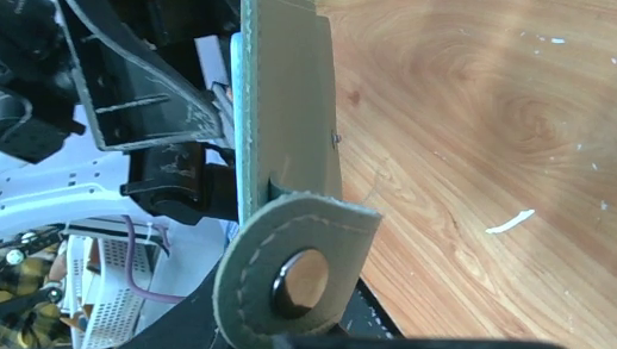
camera depth of the spot at pixel 604,337 ... 10 inches
farther object (the card holder at 287,117 | the spot at pixel 12,194) ... the spot at pixel 12,194
deeper of the spot at pixel 275,186 and the spot at pixel 523,261 ... the spot at pixel 523,261
camera range to the spot at pixel 443,255 ... 13 inches
farther one between the spot at pixel 444,74 and the spot at pixel 481,270 ... the spot at pixel 444,74
the spot at pixel 604,337 → the card holder at 287,117 length ... 9 inches
the spot at pixel 523,261 ↔ the spot at pixel 444,74 distance ... 6 inches
